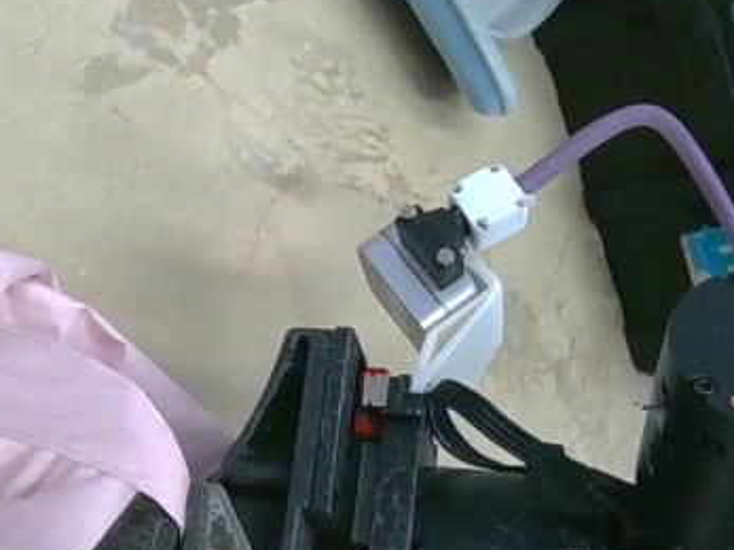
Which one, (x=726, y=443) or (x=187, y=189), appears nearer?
(x=726, y=443)

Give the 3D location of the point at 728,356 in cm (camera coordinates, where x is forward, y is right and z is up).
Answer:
(19.7, 7.2, -1.7)

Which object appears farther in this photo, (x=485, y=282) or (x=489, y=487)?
(x=485, y=282)

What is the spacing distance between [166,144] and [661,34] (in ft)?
1.081

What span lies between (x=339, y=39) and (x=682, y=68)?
22.1 centimetres

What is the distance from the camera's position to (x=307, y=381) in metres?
0.233

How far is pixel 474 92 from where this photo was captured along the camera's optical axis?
0.472m

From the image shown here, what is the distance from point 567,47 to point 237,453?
44.1cm

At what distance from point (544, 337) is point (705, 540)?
0.370 metres

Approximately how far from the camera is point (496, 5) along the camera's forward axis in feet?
1.809

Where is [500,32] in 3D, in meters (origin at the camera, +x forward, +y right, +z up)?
(0.549, 0.073, 0.137)

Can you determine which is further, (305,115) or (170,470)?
(305,115)

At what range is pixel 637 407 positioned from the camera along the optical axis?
0.673 meters

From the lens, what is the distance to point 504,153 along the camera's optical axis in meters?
0.564

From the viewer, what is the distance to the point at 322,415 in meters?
0.230

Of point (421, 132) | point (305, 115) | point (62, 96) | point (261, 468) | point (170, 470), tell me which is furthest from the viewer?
point (421, 132)

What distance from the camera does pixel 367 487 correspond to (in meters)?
0.239

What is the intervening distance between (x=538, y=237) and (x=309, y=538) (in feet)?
1.278

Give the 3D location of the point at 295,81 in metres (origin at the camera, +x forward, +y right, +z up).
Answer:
(0.419, -0.034, 0.087)

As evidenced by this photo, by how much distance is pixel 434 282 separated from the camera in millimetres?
283

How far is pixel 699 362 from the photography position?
19.5 cm

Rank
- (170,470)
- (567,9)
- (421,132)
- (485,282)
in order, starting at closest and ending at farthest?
(170,470) → (485,282) → (421,132) → (567,9)

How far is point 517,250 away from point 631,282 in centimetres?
12.2
